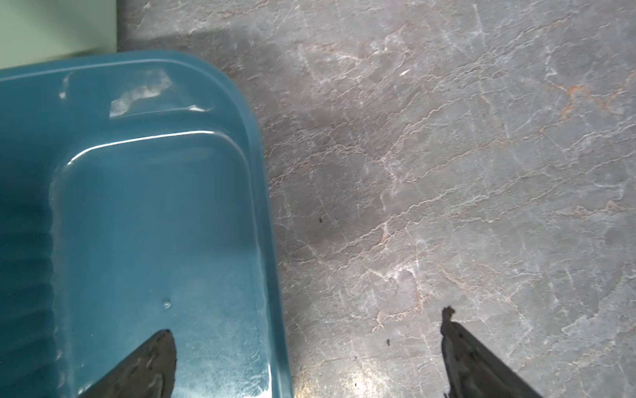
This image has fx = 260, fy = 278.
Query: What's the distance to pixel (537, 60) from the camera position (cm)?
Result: 21.3
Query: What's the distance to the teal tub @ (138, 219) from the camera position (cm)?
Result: 17.6
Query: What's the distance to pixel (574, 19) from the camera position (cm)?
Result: 21.9
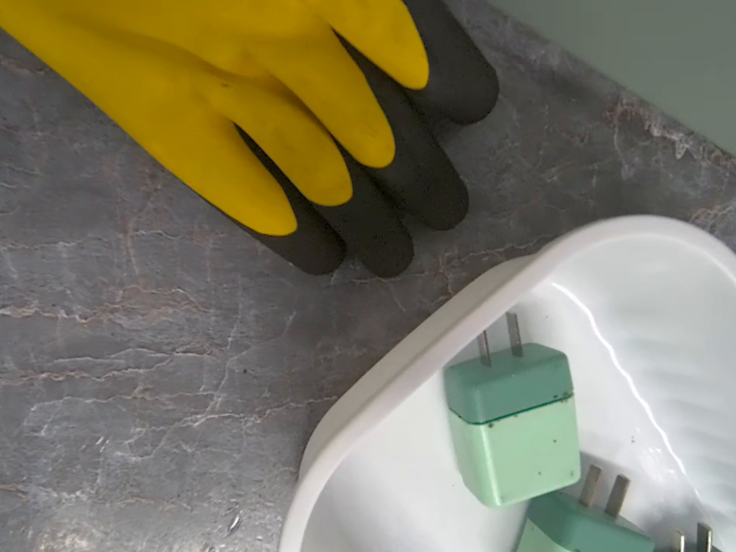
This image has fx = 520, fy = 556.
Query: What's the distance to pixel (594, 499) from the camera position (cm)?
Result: 21.7
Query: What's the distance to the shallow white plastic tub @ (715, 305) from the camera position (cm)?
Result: 16.2
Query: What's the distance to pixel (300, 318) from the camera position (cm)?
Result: 19.0
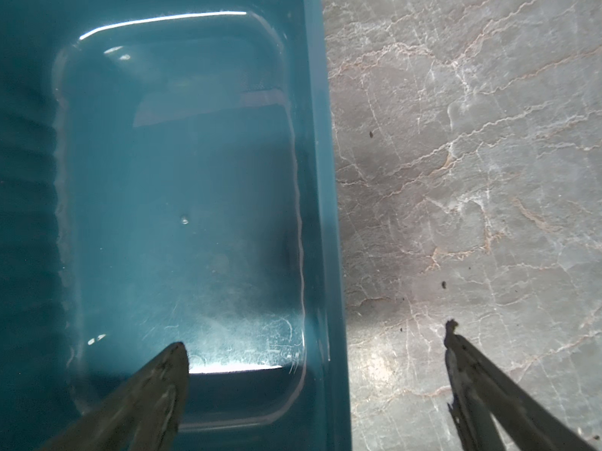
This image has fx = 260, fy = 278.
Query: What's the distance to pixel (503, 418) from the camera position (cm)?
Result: 6.3
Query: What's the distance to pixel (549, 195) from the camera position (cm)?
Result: 13.7
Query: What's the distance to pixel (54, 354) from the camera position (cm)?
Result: 14.8
